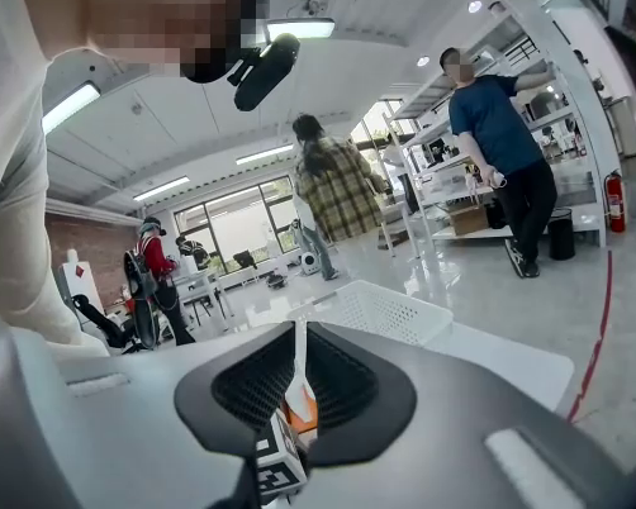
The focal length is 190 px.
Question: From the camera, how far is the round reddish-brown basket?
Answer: not in frame

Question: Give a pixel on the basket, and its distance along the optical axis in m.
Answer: column 379, row 307, 0.52 meters

